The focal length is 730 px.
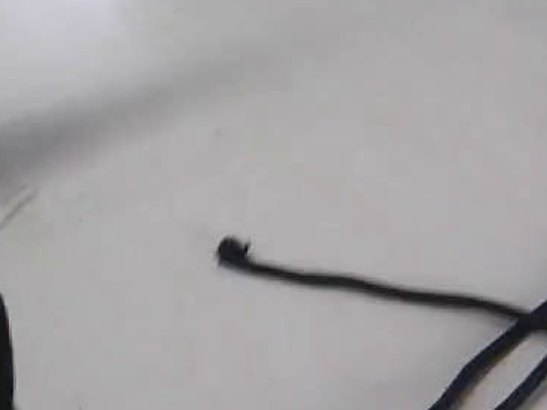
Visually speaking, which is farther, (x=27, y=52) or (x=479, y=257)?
(x=27, y=52)

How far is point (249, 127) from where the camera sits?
48.4 centimetres

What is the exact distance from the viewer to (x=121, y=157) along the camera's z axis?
0.47 metres

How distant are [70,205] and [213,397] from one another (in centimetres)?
16.3

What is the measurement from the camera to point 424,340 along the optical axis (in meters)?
0.36

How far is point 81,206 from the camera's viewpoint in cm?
44.1

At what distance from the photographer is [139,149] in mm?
475

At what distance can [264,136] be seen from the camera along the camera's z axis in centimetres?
47.5

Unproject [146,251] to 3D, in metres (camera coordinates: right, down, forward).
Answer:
(-0.070, 0.025, 0.411)

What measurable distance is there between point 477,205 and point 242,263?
0.14 metres

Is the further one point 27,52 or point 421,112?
point 27,52

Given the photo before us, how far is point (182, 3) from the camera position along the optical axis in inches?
23.91

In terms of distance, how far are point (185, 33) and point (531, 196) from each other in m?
0.30

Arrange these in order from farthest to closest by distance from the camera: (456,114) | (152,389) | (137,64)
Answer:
(137,64) > (456,114) > (152,389)

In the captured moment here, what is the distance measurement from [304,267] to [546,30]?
28.5cm

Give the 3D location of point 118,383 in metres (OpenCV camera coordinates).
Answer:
(-0.073, 0.084, 0.352)

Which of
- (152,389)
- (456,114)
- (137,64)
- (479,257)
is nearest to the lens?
(152,389)

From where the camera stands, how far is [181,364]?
357 millimetres

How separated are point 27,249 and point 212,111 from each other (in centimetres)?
15.3

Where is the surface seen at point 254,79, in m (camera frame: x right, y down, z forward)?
(-0.014, -0.090, 0.522)

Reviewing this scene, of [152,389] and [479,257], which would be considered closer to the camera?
[152,389]

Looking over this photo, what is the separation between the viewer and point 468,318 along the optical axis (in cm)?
36.3

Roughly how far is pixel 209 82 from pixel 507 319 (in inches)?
10.61
